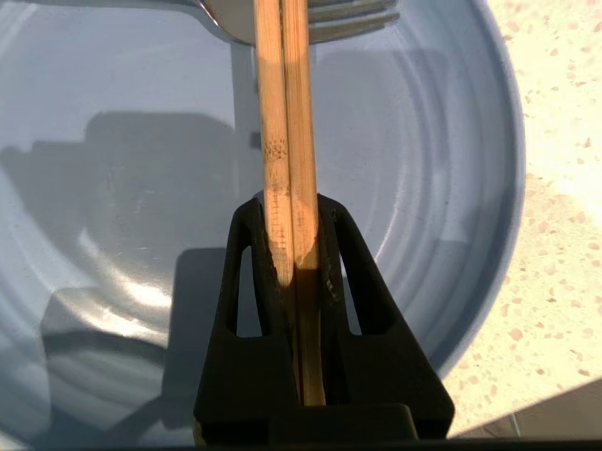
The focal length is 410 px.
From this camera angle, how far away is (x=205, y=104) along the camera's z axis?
0.149 metres

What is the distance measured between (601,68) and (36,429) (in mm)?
244

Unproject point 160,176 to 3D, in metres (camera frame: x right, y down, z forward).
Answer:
(-0.051, -0.018, 0.144)

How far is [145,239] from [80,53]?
71mm

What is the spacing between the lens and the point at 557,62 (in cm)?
17.3

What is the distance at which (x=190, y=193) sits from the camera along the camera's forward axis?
0.477ft

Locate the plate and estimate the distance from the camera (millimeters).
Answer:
[427,188], 153 millimeters

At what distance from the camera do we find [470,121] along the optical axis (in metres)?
0.156

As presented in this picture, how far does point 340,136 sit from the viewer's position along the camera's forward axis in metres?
0.155

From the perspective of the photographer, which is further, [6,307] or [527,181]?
[527,181]

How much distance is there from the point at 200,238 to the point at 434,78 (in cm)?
10.3

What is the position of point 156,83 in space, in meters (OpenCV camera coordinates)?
(-0.054, -0.053, 0.147)

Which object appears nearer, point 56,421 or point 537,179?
point 56,421

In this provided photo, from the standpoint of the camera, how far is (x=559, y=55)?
0.567 feet

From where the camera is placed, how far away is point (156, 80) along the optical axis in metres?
0.147

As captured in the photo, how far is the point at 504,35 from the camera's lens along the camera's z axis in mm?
170

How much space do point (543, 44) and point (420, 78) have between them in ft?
0.195
